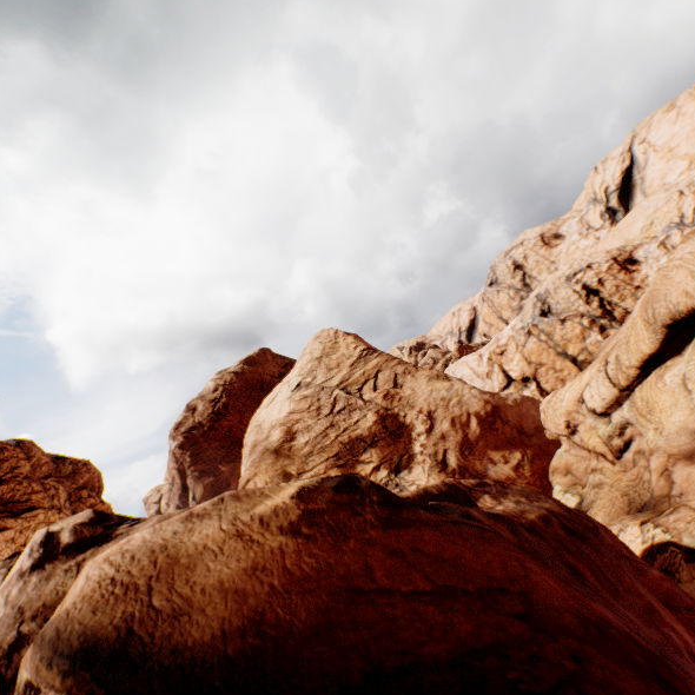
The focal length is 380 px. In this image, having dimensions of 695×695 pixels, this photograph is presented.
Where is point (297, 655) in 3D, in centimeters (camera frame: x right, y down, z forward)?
(-48, 298, 358)

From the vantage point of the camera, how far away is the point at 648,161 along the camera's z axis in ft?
224

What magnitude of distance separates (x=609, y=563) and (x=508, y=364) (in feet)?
161

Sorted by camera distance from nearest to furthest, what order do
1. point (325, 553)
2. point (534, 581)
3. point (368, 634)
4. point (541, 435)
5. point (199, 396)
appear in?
point (368, 634)
point (325, 553)
point (534, 581)
point (541, 435)
point (199, 396)

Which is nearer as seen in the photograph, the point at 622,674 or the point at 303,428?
the point at 622,674

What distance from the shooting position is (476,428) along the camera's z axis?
97.5 feet

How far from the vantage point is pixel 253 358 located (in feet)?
204

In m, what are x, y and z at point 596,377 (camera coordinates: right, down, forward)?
(12.50, 1.56, 18.65)

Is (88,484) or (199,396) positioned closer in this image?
(88,484)

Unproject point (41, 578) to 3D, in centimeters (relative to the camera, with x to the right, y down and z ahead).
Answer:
(-545, 415, 676)

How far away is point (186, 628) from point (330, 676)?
1498 mm

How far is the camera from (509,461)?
93.7 ft

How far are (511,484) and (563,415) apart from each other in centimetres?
1244

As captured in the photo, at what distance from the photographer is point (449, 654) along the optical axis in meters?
3.84

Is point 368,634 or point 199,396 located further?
point 199,396

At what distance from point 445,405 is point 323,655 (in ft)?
95.0

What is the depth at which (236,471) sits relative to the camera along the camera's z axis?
1926 inches

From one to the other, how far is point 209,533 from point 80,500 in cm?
3164

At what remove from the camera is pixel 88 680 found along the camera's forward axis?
3488mm

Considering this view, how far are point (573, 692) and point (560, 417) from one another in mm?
20106

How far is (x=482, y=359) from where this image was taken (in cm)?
6851

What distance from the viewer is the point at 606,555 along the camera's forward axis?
778 centimetres

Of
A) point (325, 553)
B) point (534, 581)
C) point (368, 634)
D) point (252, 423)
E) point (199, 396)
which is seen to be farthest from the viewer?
point (199, 396)
